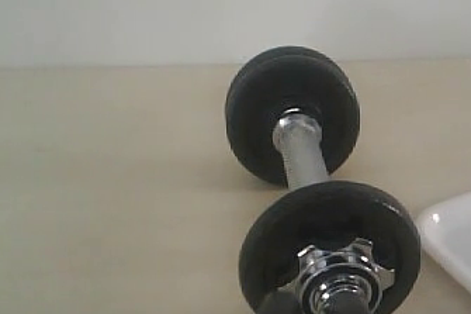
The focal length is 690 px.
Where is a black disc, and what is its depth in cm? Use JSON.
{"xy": [290, 78], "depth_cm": 45.9}
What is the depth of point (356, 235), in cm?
33.5
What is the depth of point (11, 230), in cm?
45.8
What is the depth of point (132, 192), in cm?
49.5
